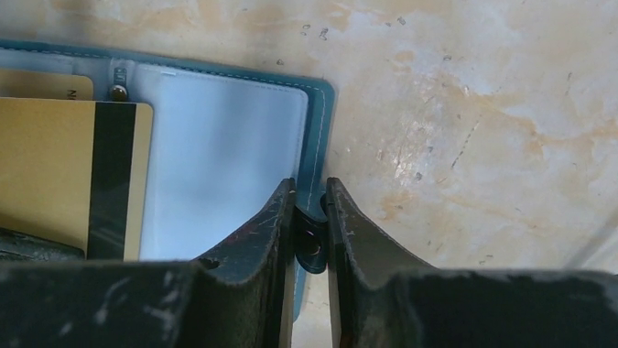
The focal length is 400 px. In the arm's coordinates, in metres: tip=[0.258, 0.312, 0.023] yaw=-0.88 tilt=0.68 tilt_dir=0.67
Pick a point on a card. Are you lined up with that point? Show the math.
Card: at (49, 156)
Going straight down, the gripper lands at: (312, 178)
Gap right in the image ~ -0.088 m
Gap up in the image ~ 0.014 m
Image right, in the arm's axes = (cos(yaw), sin(yaw)) = (cos(-0.88), sin(-0.88)) = (0.637, -0.771)
Image up, in the arm's axes = (-sin(yaw), cos(yaw)) = (0.771, 0.637)
Move = gap right * image right + gap up * image up = -0.088 * (0.637, -0.771) + 0.014 * (0.771, 0.637) = (-0.045, 0.077) m
Goal = tip + move = (0.258, 0.312) + (-0.045, 0.077) = (0.213, 0.389) m
Length of the move = sqrt((-0.045)**2 + 0.077**2) = 0.089 m
Lined up (within 0.02 m)? 0.089 >= 0.02, so no
